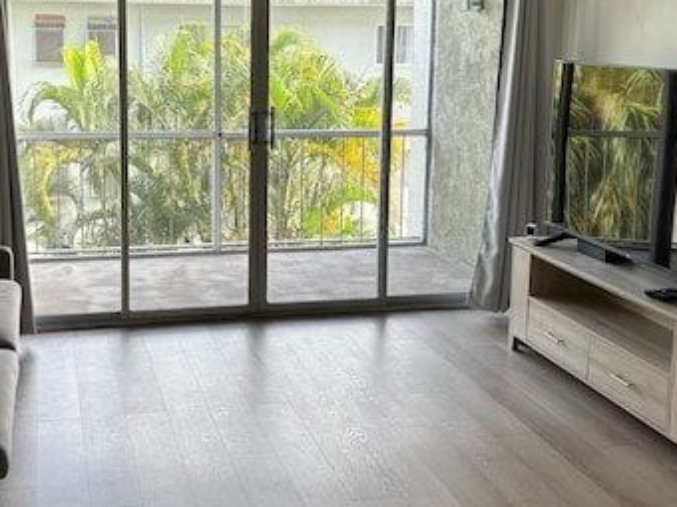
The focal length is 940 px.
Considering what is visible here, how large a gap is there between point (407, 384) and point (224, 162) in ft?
5.49

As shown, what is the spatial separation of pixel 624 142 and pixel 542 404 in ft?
4.05

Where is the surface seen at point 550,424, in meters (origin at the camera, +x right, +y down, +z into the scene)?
(0.89, 0.72, 4.17)

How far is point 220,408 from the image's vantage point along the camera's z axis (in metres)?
4.13

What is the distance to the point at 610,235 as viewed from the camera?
4.52m

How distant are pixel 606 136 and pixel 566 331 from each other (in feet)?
3.05

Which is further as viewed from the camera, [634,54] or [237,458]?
[634,54]

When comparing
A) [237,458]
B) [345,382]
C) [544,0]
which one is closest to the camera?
[237,458]

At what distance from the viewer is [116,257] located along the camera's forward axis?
17.3ft

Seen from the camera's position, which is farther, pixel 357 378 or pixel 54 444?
pixel 357 378

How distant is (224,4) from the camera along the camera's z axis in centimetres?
506

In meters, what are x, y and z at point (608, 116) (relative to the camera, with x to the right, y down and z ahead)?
(1.24, -0.64, 4.44)

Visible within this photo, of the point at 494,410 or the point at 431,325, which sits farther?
the point at 431,325

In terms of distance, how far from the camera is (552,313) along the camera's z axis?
467 cm

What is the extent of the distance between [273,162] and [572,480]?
8.18ft

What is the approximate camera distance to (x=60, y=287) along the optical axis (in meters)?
5.23

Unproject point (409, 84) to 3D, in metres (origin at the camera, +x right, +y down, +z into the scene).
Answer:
(0.42, -1.01, 5.61)

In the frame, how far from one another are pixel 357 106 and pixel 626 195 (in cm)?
174

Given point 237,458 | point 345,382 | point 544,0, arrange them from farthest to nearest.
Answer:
point 544,0
point 345,382
point 237,458

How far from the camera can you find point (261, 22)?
16.7 feet

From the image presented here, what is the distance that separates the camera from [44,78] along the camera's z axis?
192 inches

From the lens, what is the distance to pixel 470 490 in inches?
140

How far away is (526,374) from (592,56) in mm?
1800
